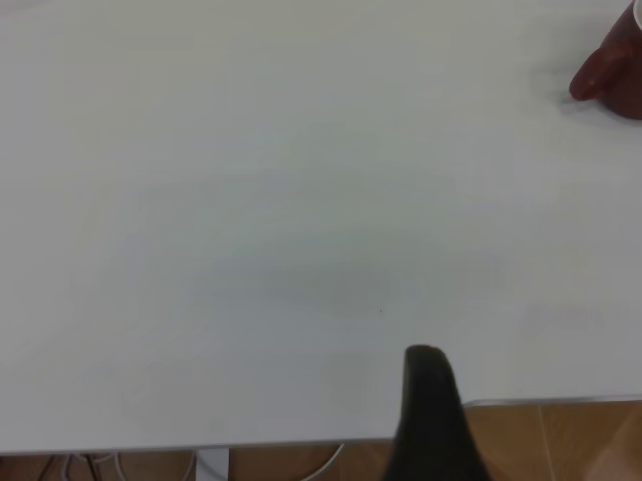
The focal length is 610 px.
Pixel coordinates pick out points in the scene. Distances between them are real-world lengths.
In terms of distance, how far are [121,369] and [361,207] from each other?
227 mm

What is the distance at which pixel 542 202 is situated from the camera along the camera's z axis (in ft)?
1.692

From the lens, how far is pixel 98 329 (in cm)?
47.2

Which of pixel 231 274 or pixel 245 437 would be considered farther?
pixel 231 274

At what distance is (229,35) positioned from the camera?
608mm

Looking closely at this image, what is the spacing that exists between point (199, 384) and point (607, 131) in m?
0.409

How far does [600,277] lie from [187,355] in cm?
32.4

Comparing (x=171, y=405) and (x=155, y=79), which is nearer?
(x=171, y=405)

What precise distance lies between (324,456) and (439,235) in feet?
2.621

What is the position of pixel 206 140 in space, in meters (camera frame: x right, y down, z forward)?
(-0.109, -0.096, 0.551)

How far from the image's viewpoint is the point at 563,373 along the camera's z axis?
45.0cm

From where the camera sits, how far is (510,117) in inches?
21.99

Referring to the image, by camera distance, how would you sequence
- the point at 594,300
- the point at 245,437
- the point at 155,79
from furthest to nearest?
the point at 155,79 > the point at 594,300 > the point at 245,437

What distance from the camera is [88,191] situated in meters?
0.529

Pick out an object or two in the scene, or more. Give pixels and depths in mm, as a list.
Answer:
- red cup (616, 66): 512 mm

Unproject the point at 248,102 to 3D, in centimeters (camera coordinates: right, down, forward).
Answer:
(-7.4, -13.5, 57.1)

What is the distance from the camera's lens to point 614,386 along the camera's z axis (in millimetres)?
446

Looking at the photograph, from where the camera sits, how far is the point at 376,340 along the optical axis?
1.522 ft
